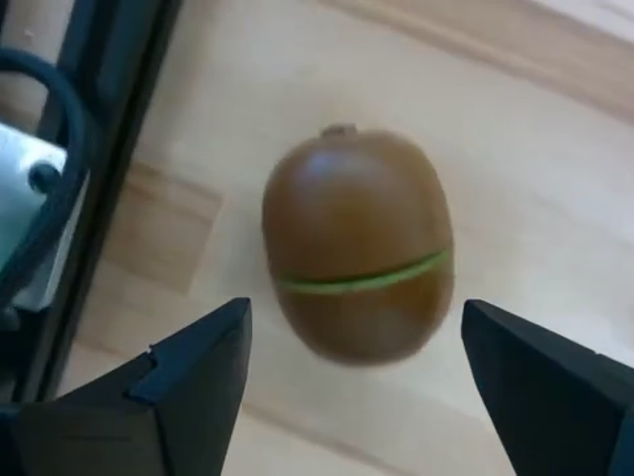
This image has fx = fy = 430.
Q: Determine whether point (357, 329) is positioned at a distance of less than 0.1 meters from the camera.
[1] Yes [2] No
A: [2] No
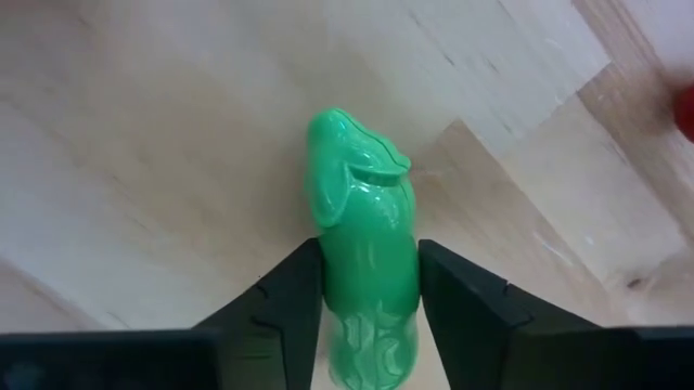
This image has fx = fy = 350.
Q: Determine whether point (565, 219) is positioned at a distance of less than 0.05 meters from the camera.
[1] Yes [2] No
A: [2] No
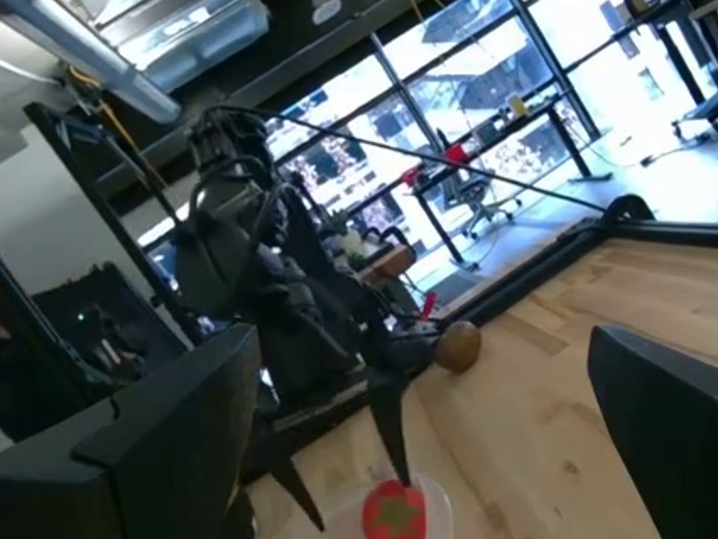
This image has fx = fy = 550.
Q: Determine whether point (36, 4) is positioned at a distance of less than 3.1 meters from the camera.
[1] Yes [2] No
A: [1] Yes
